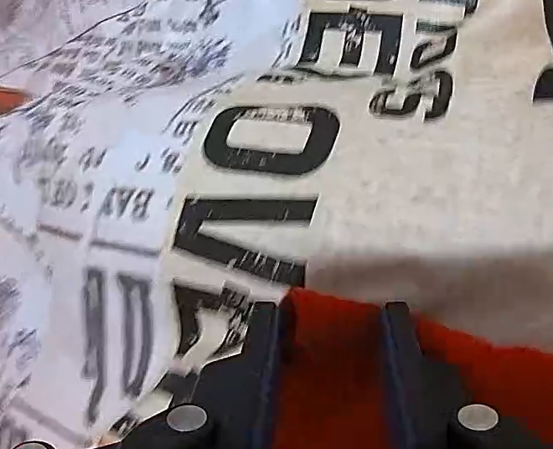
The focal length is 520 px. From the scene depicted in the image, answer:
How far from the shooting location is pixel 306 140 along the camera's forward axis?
0.144 m

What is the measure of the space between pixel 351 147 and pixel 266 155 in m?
0.024

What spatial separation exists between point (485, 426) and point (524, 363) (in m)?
0.037

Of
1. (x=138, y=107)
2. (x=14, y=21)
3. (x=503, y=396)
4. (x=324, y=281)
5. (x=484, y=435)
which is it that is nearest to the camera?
(x=484, y=435)

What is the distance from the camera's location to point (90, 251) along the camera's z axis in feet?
0.521

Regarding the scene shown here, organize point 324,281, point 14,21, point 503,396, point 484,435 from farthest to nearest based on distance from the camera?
point 14,21 > point 324,281 > point 503,396 > point 484,435

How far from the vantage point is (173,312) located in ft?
0.451

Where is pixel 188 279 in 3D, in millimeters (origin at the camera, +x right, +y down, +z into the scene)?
(-24, 15, 139)

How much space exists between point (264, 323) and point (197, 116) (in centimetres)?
8.0

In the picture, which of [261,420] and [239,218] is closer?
[261,420]

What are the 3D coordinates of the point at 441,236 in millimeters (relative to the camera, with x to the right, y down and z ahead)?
(40, 3, 121)

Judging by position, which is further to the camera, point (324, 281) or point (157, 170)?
point (157, 170)

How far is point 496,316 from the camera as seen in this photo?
0.371 feet

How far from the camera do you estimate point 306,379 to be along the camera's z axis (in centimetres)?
11.3

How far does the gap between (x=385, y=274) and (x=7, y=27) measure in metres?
0.289

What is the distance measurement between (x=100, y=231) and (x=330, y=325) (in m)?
0.083

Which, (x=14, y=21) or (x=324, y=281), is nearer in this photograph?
(x=324, y=281)

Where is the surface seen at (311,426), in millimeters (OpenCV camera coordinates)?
(7, 46, 110)

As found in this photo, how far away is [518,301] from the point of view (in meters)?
0.113

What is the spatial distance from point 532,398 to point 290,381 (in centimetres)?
5.4

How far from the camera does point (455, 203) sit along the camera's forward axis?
12.5 cm

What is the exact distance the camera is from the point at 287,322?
0.111 m

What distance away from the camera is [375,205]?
0.424 feet
